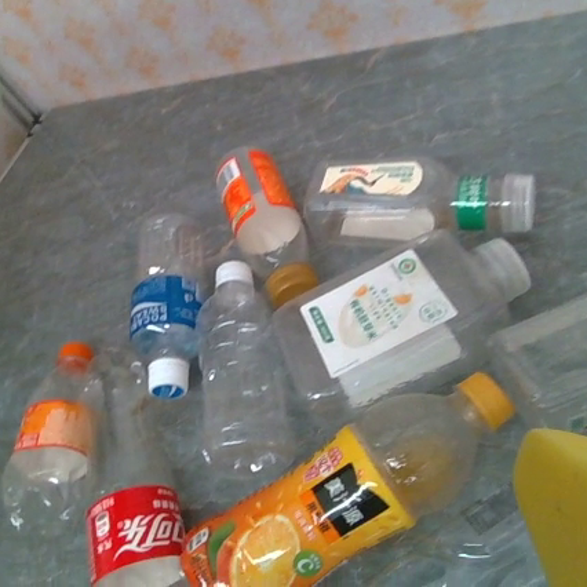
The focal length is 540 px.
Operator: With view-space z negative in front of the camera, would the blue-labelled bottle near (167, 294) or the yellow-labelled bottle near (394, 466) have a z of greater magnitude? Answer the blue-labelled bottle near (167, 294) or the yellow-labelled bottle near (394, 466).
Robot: the blue-labelled bottle
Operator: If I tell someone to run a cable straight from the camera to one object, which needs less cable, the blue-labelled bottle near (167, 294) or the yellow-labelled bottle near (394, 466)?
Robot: the yellow-labelled bottle
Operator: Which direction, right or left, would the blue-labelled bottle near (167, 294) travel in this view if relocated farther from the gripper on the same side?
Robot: left
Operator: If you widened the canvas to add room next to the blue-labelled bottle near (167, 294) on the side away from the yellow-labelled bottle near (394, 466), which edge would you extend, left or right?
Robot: left
